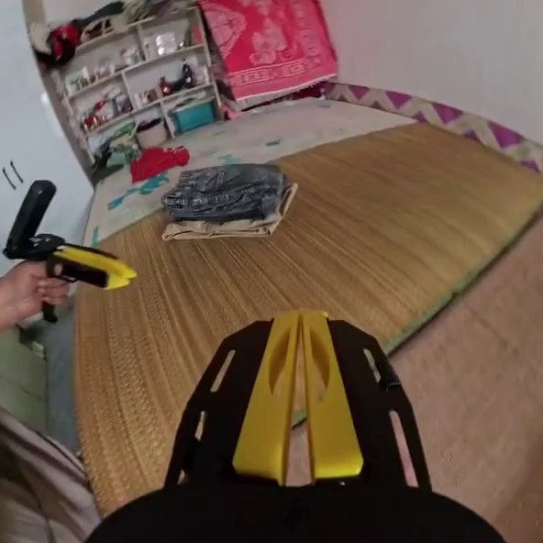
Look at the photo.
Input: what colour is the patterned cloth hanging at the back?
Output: it's a pinkish red with a lighter pattern.
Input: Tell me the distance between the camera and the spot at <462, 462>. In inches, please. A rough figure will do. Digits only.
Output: 11
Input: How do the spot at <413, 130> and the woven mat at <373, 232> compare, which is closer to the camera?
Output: woven mat at <373, 232>
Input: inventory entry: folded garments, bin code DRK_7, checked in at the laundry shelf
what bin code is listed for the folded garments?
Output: the bin code listed is DRK_7.
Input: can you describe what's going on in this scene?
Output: it's a room with a big mat spread out and some folded clothes stacked on it. a hand on the left holds a black and yellow gripper, and a similar gripper points in from the bottom. at the back there's a cluttered shelf unit and a patterned cloth hanging down.
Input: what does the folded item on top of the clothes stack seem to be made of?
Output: denim, by the look of it
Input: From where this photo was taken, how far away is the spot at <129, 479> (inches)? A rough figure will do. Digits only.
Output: 14
